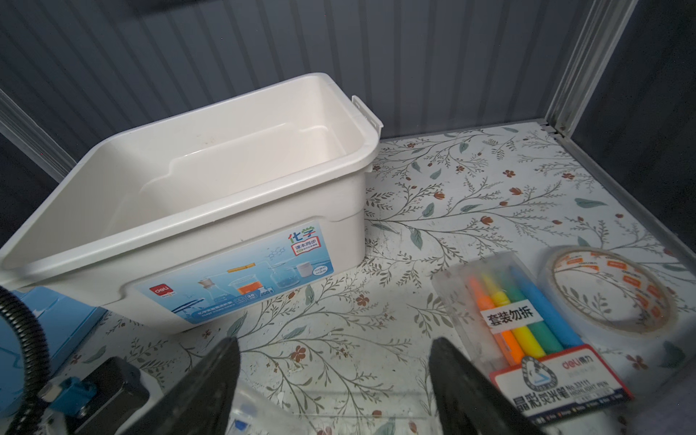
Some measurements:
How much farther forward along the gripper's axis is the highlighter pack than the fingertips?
0.082 metres
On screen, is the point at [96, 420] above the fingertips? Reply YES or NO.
NO
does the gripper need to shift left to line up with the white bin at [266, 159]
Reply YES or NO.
YES
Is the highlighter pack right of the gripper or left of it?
right
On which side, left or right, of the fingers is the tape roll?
right
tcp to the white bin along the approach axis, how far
0.338 metres
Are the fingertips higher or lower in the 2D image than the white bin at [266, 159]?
lower
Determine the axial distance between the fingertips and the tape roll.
0.119 metres
